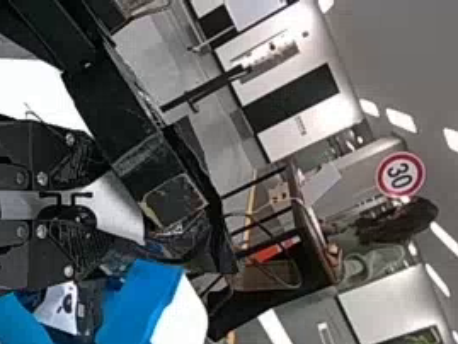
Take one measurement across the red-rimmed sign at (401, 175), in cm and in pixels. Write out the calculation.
Physical size ≈ 40.7 cm
Edges: (377, 175), (424, 175)
Apparent size = 424 - 377 = 47 px
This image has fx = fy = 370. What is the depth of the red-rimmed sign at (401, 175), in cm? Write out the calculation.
Distance from the camera = focal length × physical size / apparent size = 370 × 40.7 / 47 = 320.4 cm
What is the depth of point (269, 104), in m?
7.093
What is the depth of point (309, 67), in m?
6.814
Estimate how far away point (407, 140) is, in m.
5.461
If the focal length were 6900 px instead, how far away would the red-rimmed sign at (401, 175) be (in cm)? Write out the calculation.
Distance from the camera = focal length × physical size / apparent size = 6900 × 40.7 / 47 = 5975.1 cm
